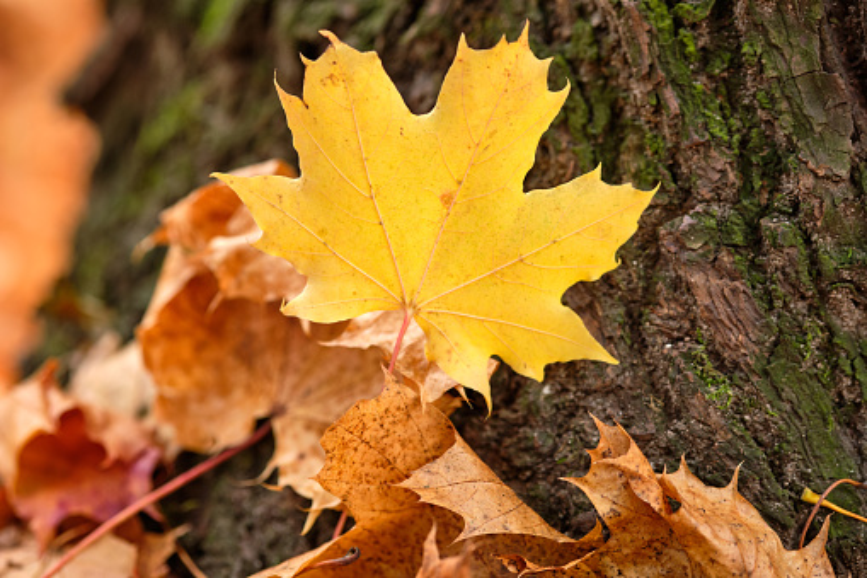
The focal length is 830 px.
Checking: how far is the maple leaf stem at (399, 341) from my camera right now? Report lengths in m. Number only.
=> 0.219
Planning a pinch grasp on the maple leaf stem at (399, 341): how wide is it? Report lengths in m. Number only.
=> 0.002
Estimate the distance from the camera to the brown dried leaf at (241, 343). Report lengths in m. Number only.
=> 0.292
